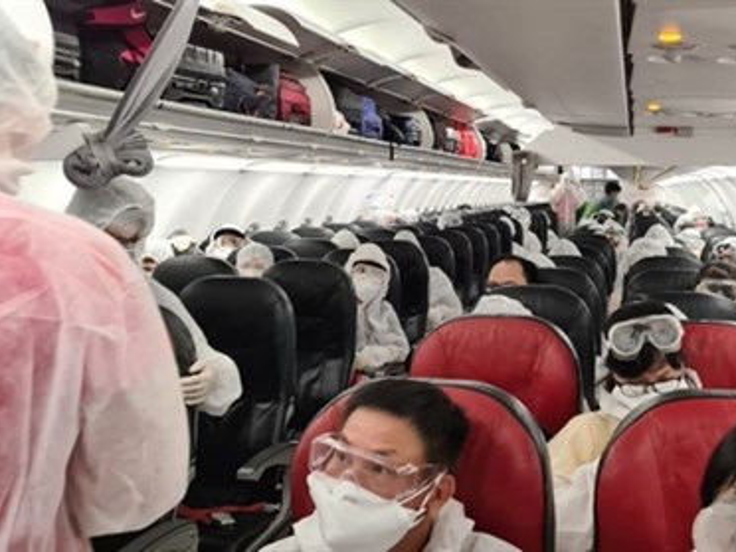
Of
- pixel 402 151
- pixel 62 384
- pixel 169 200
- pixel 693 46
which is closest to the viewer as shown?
pixel 62 384

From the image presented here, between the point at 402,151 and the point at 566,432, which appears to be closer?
the point at 566,432

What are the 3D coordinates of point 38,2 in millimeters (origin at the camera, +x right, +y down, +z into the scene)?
(-759, -633, 2216)

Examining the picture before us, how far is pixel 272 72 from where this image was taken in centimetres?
615

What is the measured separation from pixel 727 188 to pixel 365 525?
15.0 m

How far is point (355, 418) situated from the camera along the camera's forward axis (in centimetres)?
233

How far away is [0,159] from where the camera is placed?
5.61ft

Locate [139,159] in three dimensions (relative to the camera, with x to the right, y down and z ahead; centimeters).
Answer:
(-78, -40, 326)

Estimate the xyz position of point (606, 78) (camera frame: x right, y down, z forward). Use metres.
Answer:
(0.85, -0.71, 3.22)

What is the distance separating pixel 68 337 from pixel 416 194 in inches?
799

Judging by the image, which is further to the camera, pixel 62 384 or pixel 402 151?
pixel 402 151

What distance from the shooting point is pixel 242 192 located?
1198cm

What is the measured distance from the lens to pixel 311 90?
6713 mm

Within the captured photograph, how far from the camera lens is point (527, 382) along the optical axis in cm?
358

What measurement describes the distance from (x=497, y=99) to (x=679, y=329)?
30.3 ft

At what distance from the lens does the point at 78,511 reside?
1755mm

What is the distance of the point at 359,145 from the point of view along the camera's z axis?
7.35 m

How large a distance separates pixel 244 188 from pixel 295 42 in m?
6.52

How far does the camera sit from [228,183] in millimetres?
11366

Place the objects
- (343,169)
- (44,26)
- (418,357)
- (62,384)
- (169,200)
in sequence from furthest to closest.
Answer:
(343,169) > (169,200) > (418,357) > (44,26) > (62,384)

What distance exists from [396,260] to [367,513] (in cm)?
515

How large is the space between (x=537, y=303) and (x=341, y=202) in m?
11.3

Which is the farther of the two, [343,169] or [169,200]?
[343,169]
